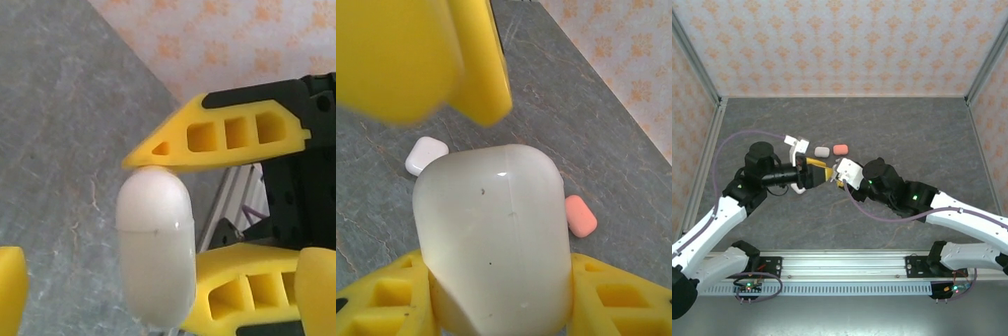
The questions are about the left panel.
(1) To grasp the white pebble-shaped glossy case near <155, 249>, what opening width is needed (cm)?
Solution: About 2.0 centimetres
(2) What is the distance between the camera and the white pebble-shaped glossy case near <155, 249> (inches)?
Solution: About 4.0 inches
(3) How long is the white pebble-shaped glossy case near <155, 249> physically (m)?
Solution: About 0.043 metres
